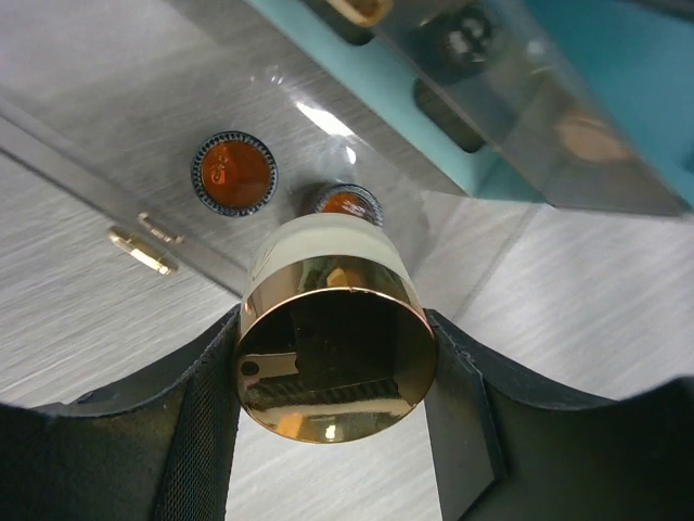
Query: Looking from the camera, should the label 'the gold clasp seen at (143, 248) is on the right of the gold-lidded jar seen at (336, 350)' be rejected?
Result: yes
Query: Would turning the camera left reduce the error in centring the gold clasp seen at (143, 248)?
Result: yes
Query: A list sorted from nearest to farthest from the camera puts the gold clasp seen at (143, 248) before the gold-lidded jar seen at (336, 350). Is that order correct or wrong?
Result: wrong
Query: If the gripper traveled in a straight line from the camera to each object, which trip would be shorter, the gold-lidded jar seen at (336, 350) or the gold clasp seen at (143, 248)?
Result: the gold-lidded jar
